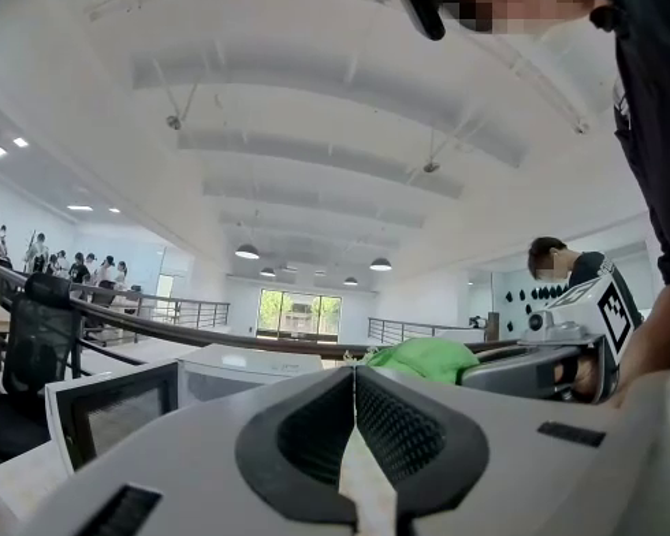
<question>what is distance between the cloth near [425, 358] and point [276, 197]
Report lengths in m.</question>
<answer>4.5</answer>
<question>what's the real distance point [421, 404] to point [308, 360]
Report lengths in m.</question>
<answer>0.7</answer>
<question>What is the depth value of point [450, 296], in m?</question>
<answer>3.9</answer>
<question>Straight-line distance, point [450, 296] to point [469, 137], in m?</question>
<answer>3.0</answer>
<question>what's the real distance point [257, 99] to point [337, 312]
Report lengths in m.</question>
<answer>5.6</answer>
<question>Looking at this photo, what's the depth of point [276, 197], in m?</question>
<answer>4.1</answer>
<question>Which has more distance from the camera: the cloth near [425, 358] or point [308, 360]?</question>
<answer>point [308, 360]</answer>
